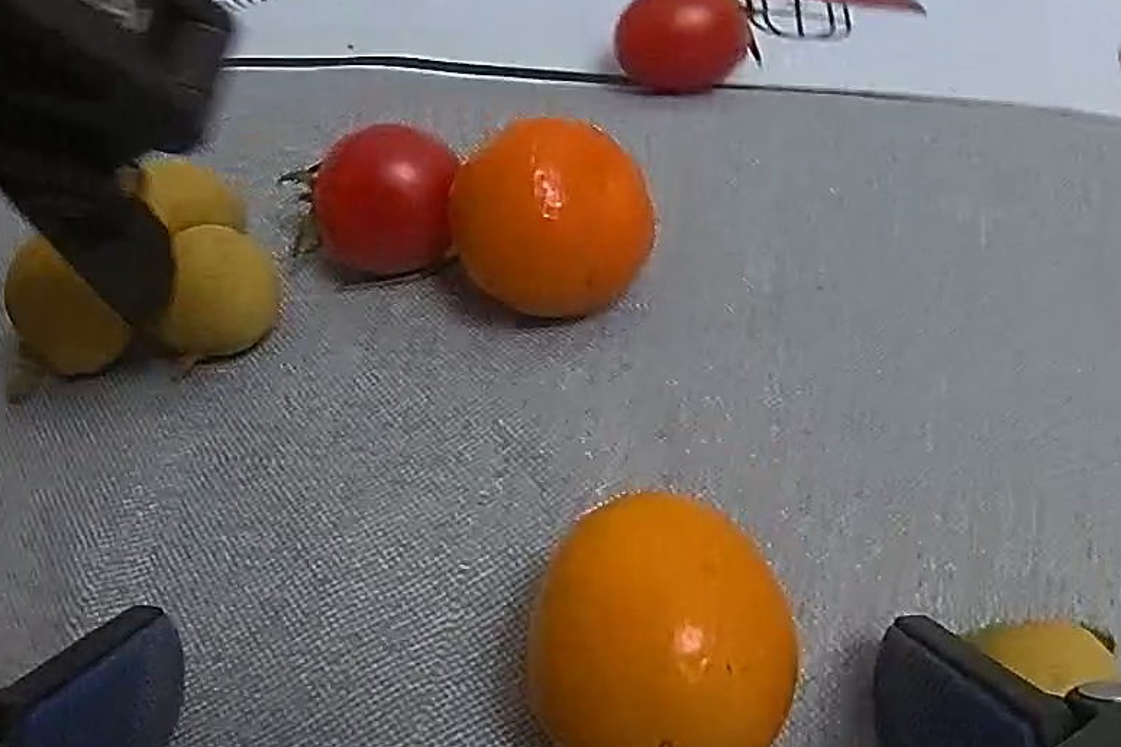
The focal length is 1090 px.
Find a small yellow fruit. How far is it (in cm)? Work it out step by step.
Pixel: (229, 285)
Edges: (208, 358), (236, 230)
Size in pixels = sqrt((236 - 208)^2 + (358 - 230)^2) = 131 px
Actual size ≈ 2.5 cm
Distance = focal length * actual size / size in pixels = 1090 * 2.5 / 131 = 20.8 cm
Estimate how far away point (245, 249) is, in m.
0.20
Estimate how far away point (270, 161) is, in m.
0.25
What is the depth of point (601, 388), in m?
0.19
